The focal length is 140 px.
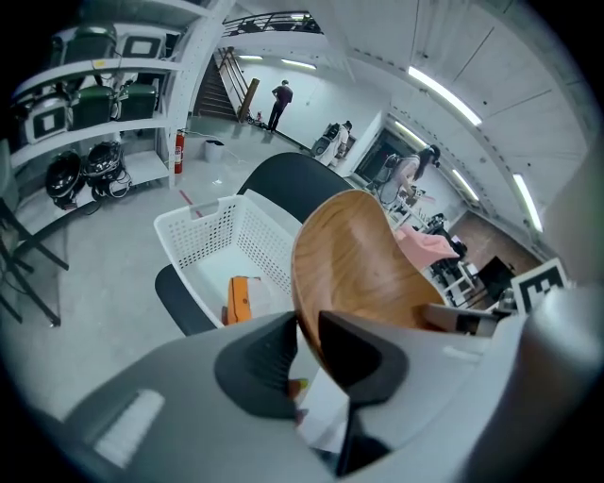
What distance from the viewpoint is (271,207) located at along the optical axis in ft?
1.481

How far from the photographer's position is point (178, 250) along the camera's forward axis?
0.297 meters

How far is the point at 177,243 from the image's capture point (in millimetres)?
285

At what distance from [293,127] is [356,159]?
234.3 centimetres

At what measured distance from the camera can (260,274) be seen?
471 mm

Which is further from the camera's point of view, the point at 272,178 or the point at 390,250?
the point at 272,178

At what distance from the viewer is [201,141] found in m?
1.341

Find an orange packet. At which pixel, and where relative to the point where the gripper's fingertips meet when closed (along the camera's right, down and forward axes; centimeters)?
[238,298], offset (-18.1, 9.1, 21.8)

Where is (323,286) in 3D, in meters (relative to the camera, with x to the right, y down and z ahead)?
(0.020, 0.052, 0.162)

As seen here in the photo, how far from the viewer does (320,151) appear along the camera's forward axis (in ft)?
9.844

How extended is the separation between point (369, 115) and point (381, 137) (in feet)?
8.718

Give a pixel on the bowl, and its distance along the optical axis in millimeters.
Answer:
(363, 274), 194 millimeters

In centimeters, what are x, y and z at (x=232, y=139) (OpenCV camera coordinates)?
(-143.6, -200.3, 223.0)

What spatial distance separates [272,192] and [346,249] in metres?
0.343

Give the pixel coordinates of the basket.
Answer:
(204, 240)

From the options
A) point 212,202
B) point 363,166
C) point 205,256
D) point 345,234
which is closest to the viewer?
point 345,234

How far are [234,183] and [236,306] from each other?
5.275ft

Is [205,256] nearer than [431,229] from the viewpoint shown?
Yes

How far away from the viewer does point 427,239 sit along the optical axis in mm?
1758

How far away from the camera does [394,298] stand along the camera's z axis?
0.643ft
